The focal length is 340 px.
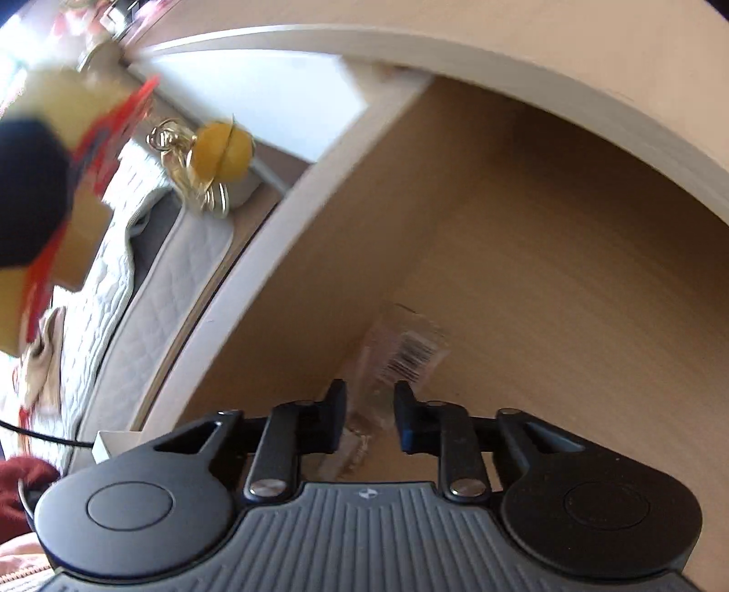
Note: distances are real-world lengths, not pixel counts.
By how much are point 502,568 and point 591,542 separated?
1.6 centimetres

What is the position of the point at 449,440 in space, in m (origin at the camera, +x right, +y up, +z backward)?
(0.018, -0.031, -0.076)

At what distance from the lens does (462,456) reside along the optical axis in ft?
0.225

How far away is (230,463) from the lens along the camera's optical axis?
72mm

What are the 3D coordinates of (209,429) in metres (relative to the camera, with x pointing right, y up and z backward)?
(-0.043, -0.031, -0.079)

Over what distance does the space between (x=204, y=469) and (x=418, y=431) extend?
60mm

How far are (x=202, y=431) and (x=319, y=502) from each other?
0.043 meters

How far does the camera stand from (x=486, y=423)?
0.293ft

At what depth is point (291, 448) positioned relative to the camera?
71 mm

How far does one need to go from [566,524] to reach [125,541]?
7.3 centimetres

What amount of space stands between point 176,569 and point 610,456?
0.286 feet

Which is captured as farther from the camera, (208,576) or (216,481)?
(216,481)

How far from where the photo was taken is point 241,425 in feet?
0.280

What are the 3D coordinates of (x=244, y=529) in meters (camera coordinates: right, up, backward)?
(-0.021, -0.036, -0.044)

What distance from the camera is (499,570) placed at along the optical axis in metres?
0.036

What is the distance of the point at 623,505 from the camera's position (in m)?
0.043

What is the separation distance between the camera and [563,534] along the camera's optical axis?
0.132 feet

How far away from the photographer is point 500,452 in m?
0.083
